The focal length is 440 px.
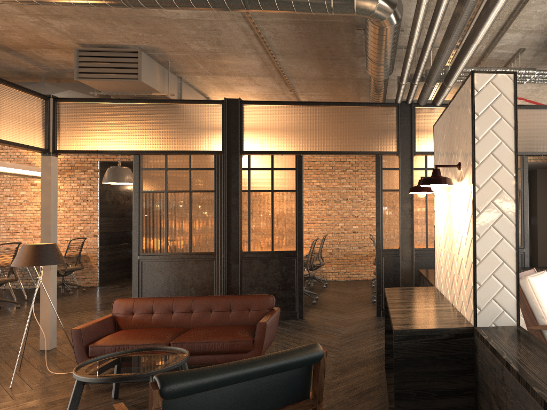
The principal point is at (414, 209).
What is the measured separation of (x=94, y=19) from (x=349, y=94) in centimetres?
302

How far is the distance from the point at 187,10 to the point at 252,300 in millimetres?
2641

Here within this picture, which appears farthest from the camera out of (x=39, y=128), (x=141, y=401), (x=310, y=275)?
(x=310, y=275)

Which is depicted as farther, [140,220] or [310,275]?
[310,275]

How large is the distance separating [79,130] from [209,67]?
5.08ft

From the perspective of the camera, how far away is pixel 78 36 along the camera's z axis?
4142 mm

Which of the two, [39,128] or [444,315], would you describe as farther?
[39,128]

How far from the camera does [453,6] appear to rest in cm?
363

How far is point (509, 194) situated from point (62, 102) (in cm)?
519

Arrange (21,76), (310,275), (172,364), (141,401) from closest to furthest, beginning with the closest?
1. (172,364)
2. (141,401)
3. (21,76)
4. (310,275)

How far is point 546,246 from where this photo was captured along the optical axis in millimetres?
11983

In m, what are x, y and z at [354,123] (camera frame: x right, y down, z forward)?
(-0.70, -1.00, 5.19)

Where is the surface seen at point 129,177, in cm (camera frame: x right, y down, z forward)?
(-442, -50, 688)

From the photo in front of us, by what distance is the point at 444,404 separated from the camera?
7.20 feet

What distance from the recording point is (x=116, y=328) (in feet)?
13.8

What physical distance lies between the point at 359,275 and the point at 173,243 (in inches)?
178

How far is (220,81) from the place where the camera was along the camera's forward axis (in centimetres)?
555

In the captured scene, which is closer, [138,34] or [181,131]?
[138,34]

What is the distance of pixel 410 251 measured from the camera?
5219 mm

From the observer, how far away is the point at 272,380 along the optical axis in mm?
1980

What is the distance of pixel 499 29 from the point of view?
4.08 meters

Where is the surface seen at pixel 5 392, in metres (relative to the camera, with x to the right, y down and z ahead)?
(-3.31, 1.48, 3.59)

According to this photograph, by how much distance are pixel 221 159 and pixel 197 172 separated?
36 centimetres
